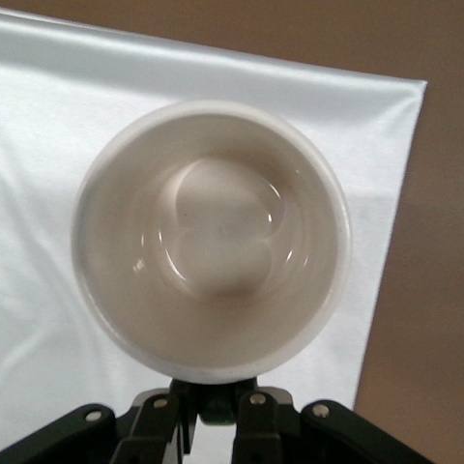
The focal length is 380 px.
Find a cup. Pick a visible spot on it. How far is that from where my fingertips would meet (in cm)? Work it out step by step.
Where the fingertips would meet: at (218, 369), depth ≈ 16.4 cm
Cup: at (212, 237), depth ≈ 20.0 cm
Forward = object depth − fingertip depth = 20.0 − 16.4 = 3.6 cm
Right of the fingertips ≈ -0.6 cm
Down from the fingertips ≈ -5.8 cm
Total distance = √(forward² + right² + down²) = √(3.6² + (-0.6)² + (-5.8)²) = 6.9 cm
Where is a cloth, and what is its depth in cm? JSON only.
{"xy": [33, 92], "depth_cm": 29.8}
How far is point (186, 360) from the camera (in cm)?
13.4
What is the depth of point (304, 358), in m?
0.299
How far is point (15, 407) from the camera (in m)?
0.316
